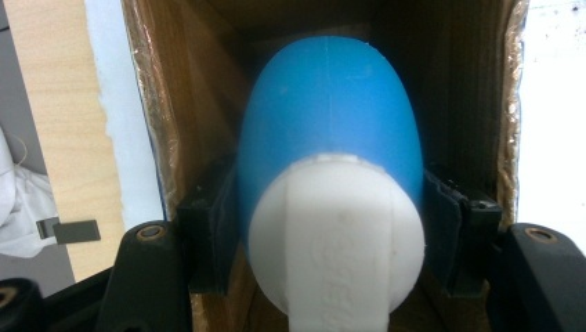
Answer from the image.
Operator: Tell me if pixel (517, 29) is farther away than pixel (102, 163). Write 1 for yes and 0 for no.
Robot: 0
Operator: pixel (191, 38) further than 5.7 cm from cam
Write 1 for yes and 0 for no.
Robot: 1
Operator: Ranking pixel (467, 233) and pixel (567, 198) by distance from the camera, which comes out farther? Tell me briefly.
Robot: Pixel (567, 198).
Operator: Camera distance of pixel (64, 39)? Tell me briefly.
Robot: 25.8 cm, roughly.
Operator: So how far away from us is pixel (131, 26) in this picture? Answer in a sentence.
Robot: The camera is 7.8 cm from pixel (131, 26).
